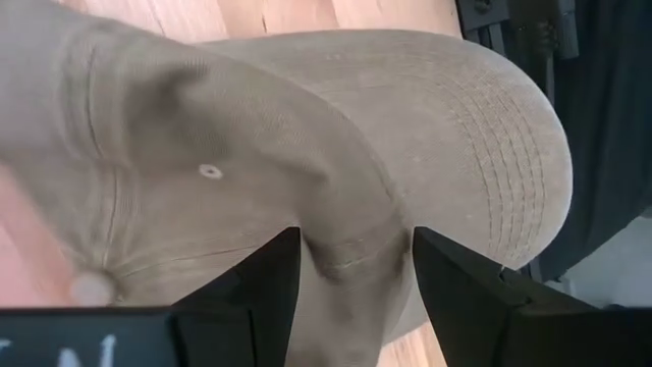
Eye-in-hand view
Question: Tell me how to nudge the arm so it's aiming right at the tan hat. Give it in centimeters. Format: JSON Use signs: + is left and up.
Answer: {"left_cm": -3.7, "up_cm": 2.0}

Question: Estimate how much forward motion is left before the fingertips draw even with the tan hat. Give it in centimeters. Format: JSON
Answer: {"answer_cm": 4.8}

